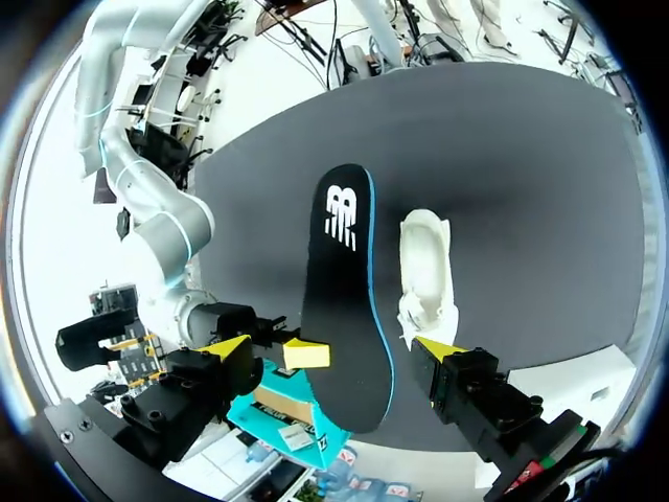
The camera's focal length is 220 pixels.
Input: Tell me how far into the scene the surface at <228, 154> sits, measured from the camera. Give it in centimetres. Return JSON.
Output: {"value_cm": 62.4}
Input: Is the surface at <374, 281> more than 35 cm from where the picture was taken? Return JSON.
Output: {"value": true}
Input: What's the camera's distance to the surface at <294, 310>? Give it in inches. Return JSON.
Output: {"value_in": 21.6}
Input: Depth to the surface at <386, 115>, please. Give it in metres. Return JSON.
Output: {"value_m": 0.386}
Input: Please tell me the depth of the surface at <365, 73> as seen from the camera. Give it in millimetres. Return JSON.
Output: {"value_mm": 814}
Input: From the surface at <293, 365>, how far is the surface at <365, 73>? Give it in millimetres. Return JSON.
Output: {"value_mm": 1210}
